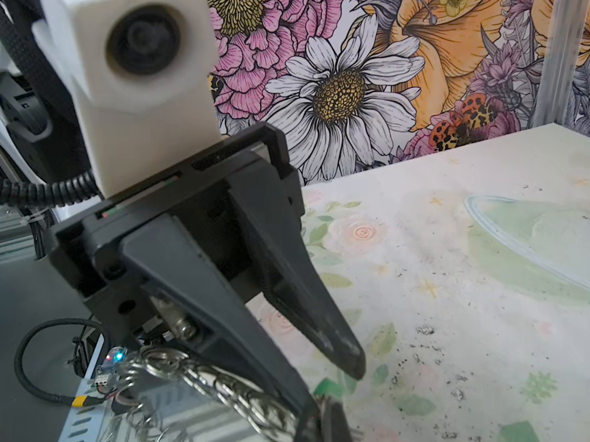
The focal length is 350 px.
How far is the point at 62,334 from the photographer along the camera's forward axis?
0.48m

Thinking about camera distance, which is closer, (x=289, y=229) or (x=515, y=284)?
(x=289, y=229)

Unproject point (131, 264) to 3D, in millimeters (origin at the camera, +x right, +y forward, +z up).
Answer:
(-55, 126, -14)

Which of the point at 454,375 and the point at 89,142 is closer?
the point at 89,142

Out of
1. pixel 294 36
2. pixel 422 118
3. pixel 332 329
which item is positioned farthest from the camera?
pixel 422 118

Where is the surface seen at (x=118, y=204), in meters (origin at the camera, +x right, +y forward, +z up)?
(-0.068, 0.144, 0.006)

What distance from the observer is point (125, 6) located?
0.09 metres

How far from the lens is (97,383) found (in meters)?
0.39

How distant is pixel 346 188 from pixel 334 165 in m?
0.10

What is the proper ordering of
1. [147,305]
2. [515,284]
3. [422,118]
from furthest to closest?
[422,118] → [515,284] → [147,305]

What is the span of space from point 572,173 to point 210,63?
2.075ft

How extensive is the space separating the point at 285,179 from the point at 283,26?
0.51 m

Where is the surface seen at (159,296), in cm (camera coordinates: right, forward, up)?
(-4.8, 13.3, -2.6)

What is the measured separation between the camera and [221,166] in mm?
154

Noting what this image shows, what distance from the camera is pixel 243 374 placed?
0.14 m

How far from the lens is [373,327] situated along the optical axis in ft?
1.25

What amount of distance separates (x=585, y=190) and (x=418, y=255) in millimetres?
285

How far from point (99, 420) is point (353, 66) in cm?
60.3

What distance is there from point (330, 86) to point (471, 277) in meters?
0.41

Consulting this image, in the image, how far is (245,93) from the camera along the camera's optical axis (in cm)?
63.5

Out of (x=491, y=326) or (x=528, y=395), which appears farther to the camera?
(x=491, y=326)

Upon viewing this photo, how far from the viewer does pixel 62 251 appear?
13.4 centimetres

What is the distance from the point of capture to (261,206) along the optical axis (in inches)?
5.50
